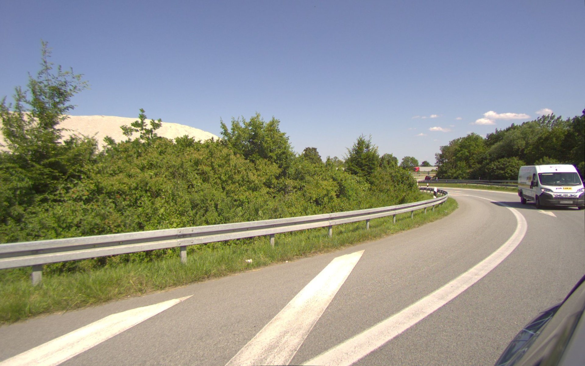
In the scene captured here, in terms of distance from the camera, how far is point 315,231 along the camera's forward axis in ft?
36.8

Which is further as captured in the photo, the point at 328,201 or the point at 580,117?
the point at 580,117

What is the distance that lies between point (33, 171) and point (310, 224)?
22.6 ft

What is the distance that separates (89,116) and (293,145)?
24439 mm

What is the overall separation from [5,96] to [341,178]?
1315cm

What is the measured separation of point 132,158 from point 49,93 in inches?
112

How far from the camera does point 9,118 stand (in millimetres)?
6509

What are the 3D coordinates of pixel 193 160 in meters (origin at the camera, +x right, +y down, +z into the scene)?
(-3.42, -0.66, 10.89)

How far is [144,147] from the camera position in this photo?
9.97 m

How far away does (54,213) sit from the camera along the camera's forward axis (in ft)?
19.9

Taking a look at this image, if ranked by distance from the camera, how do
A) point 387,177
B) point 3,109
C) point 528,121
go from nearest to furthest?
1. point 3,109
2. point 387,177
3. point 528,121

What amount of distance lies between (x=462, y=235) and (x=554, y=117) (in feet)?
232

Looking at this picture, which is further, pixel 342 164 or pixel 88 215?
pixel 342 164

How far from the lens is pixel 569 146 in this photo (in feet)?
169

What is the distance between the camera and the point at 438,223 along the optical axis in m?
11.4

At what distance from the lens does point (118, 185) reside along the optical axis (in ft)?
25.4

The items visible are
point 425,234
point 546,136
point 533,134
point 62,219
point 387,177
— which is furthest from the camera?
point 533,134

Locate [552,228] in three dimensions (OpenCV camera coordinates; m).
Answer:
(8.57, 1.52, 9.82)

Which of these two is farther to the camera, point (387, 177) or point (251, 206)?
point (387, 177)

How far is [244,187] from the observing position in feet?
34.4

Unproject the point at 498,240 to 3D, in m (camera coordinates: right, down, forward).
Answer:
(5.44, 1.53, 7.86)

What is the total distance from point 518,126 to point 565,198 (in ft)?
222

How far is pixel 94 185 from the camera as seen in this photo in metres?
7.33
